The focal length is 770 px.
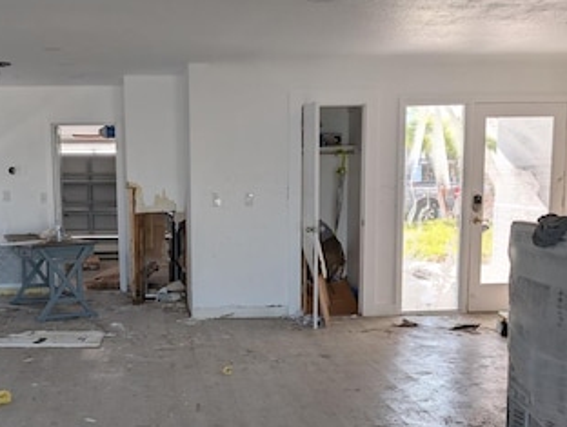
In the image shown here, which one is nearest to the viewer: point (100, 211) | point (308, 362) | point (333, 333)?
point (308, 362)

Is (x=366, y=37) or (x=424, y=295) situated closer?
(x=366, y=37)

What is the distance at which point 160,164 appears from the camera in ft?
25.3

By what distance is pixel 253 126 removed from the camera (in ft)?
23.2

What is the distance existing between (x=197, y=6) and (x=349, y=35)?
1586 mm

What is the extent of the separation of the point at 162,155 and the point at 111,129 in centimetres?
141

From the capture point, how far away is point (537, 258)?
3.45 m

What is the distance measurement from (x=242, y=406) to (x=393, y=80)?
3.73m

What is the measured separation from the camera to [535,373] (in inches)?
135

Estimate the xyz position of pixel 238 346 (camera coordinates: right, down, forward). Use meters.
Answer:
(-0.35, 1.03, 5.97)

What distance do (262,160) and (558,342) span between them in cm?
418

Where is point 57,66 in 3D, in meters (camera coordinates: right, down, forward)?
(-1.98, -1.28, 6.72)

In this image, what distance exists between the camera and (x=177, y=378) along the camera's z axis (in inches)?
197

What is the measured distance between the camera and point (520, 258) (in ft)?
11.8

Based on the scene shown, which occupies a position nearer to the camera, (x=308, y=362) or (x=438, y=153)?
(x=308, y=362)

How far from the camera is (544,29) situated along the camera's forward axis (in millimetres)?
5800

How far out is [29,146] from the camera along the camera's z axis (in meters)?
8.26

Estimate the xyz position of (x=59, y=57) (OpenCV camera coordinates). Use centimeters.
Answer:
(-181, -126, 620)

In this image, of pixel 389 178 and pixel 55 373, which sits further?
pixel 389 178

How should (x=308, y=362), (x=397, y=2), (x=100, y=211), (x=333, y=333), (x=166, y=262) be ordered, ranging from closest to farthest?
(x=397, y=2) → (x=308, y=362) → (x=333, y=333) → (x=166, y=262) → (x=100, y=211)

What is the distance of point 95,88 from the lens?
328 inches

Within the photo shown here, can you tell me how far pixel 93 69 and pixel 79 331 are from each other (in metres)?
2.38

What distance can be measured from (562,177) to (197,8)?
439cm
